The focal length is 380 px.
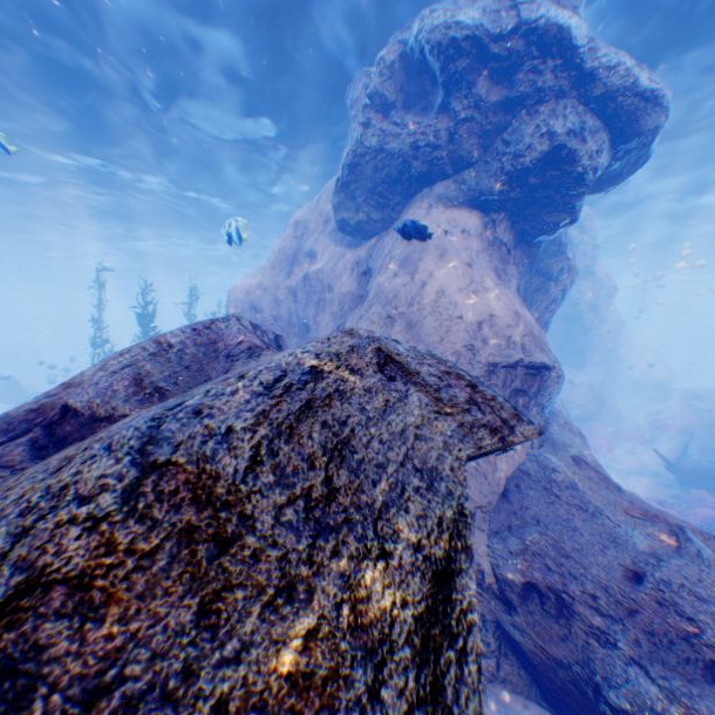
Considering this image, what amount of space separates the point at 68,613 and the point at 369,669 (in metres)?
0.81

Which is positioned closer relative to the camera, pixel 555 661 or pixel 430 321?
pixel 555 661

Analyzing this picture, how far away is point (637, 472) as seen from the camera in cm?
1658

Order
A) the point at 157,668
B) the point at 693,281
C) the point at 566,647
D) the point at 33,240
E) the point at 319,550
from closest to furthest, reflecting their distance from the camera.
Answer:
the point at 157,668, the point at 319,550, the point at 566,647, the point at 33,240, the point at 693,281

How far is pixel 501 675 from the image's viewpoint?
4857 millimetres

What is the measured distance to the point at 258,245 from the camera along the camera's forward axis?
29.0m

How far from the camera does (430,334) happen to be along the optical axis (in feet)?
21.9

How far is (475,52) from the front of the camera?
6.77 meters

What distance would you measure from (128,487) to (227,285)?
51.6 m

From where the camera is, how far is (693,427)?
64.2 ft

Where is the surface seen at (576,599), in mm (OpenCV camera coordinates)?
(2555, 2825, 4295)

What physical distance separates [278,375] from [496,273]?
276 inches

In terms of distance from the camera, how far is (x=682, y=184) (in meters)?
17.8

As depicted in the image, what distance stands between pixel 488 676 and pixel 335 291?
8154mm

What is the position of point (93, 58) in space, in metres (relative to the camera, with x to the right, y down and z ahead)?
(-6.84, -7.76, 9.96)

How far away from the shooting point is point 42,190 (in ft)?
60.7

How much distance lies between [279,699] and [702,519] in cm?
1651

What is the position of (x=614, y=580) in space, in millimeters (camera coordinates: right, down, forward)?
(2966, 2572, 4231)

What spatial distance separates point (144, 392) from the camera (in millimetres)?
3246

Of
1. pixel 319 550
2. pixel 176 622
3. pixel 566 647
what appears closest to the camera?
pixel 176 622

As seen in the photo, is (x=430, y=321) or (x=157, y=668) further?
(x=430, y=321)

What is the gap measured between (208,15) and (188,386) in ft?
31.9
